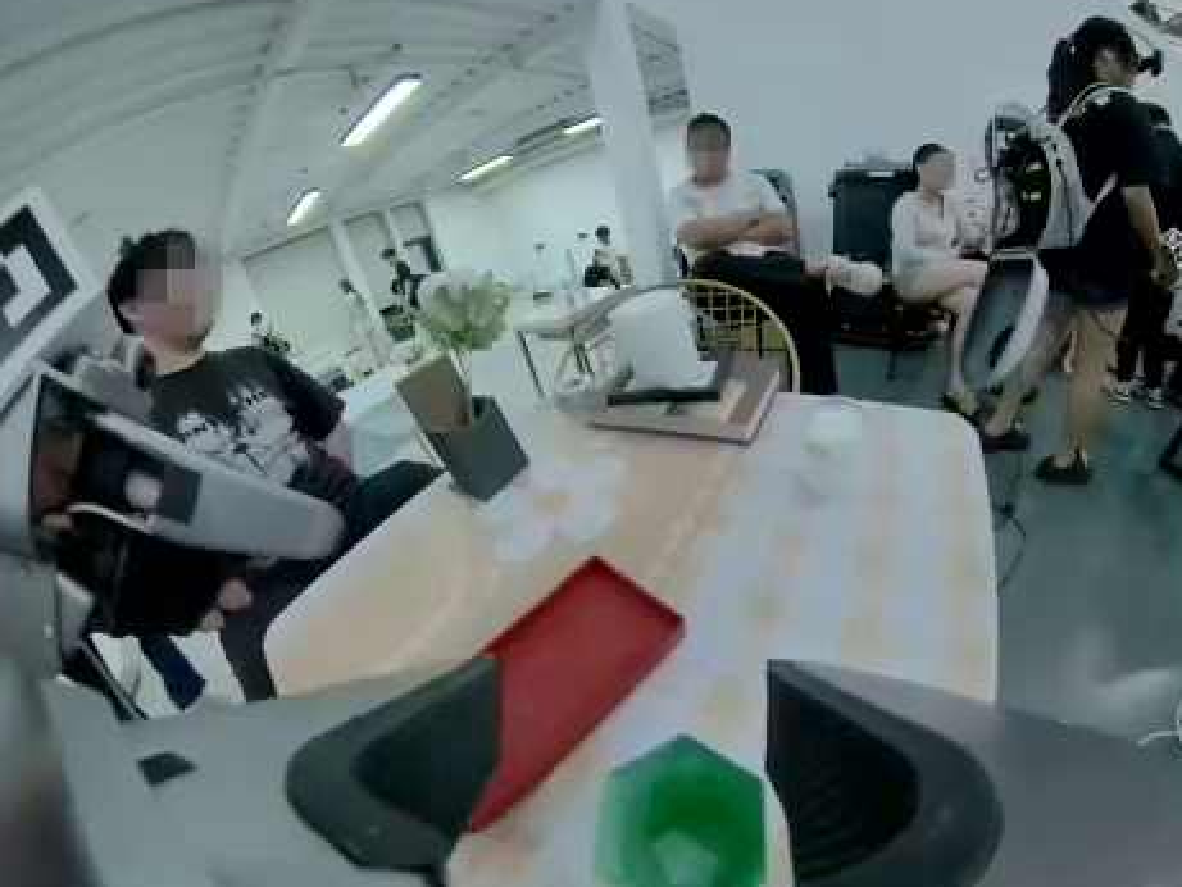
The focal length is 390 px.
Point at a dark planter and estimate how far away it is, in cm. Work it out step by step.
Position in the image: (485, 455)
Endpoints: (448, 468), (512, 430)
Span in the image = √((512 - 448)² + (468 - 430)²) = 74 px
Actual span ≈ 8.8 cm
Depth = focal length × actual span / span in the image = 390 × 8.8 / 74 = 46.4 cm
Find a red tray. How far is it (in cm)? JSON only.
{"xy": [570, 660], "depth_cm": 25.8}
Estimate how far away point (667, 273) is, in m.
2.380
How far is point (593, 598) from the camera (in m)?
0.297
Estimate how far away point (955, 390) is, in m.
1.439
